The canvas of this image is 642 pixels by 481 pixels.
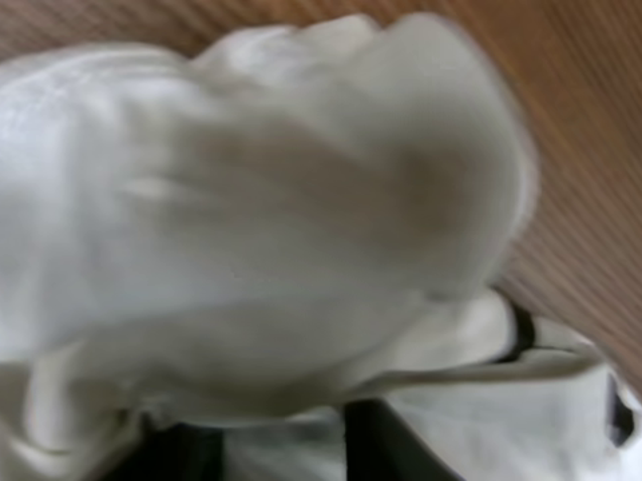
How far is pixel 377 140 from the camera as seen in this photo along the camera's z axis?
9.5 cm

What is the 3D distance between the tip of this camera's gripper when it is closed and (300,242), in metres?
0.034

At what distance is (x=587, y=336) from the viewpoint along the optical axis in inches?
5.76

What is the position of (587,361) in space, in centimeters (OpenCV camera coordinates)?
(8.7, 4.0, 14.9)

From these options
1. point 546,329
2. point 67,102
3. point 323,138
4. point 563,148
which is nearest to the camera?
point 67,102

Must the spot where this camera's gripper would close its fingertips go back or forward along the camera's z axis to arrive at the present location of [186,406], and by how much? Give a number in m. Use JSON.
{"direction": "back", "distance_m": 0.021}

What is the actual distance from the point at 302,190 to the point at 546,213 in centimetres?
7.0

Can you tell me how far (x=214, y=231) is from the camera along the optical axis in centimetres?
8.7

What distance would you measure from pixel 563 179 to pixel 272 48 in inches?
3.32

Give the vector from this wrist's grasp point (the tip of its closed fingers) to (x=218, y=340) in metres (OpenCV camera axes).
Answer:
(-0.014, -0.012, 0.001)

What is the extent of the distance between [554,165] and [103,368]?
0.388 feet

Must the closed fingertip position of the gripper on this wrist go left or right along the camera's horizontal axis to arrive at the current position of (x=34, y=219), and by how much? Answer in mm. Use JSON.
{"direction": "left", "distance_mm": 43}

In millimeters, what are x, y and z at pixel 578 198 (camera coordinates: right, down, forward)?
(69, -11, 123)

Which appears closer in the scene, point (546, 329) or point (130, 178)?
point (130, 178)

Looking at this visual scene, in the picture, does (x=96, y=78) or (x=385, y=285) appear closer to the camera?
(x=96, y=78)

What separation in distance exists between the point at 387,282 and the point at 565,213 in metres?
0.055

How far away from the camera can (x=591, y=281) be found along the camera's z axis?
0.450 ft

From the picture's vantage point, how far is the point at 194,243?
0.283 feet

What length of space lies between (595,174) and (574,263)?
0.087ft

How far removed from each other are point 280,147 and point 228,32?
0.023 m

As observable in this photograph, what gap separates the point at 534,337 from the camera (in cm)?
13.8

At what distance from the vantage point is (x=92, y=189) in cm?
7.6

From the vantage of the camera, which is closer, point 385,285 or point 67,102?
point 67,102

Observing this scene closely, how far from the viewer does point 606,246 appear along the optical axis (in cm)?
13.4

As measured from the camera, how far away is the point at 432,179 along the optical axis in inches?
4.05

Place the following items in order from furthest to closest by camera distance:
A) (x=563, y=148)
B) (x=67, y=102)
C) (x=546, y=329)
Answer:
1. (x=546, y=329)
2. (x=563, y=148)
3. (x=67, y=102)

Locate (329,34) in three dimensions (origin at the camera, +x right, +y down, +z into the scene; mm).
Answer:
(1, -40, 84)
